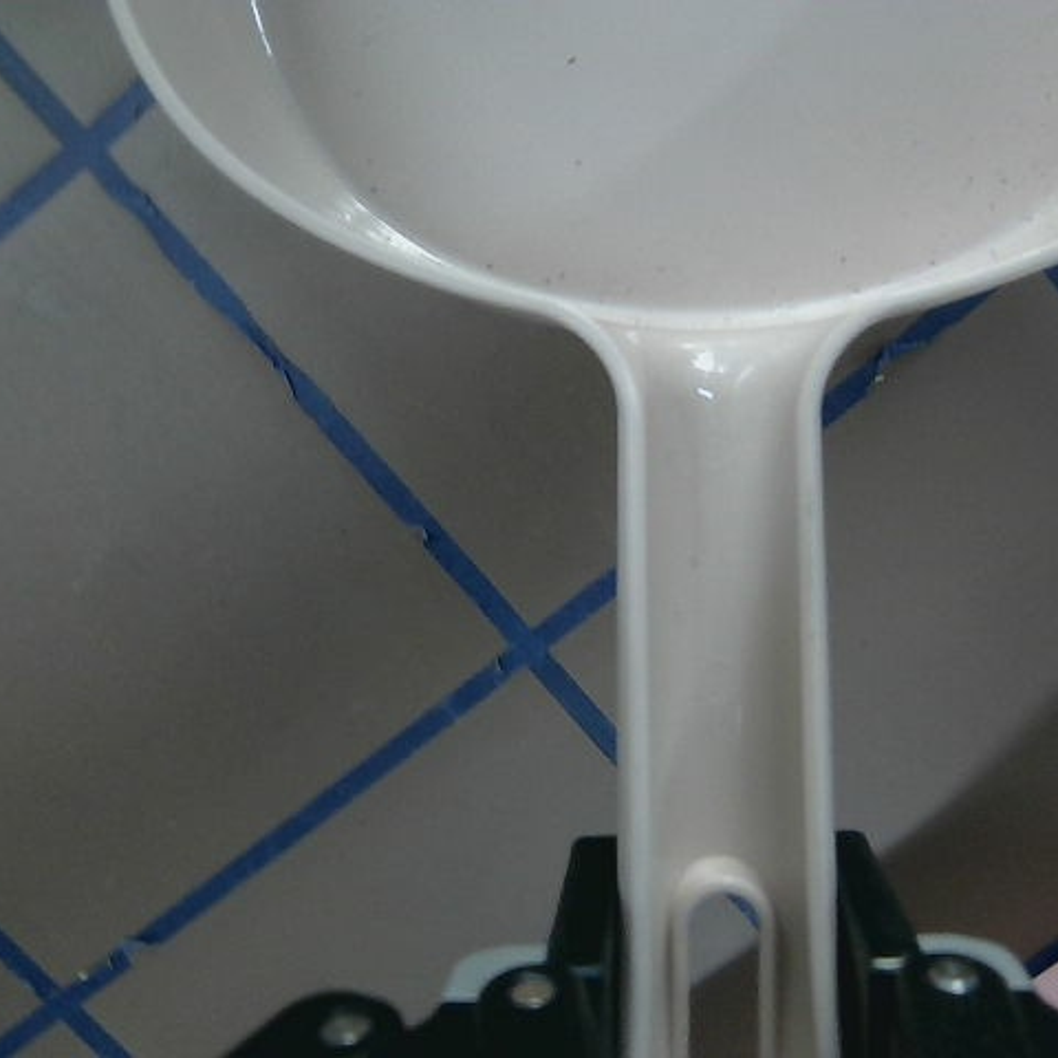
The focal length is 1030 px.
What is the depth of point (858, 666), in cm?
38.7
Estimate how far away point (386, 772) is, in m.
0.390
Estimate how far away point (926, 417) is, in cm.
37.0
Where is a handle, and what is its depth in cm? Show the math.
Location: (726, 715)
Edges: (622, 691), (827, 691)
Size in pixels = 827 - 622 = 205 px
Real size: about 2.9 cm
Depth = focal length * real size / size in pixels = 1030 * 2.9 / 205 = 14.6 cm
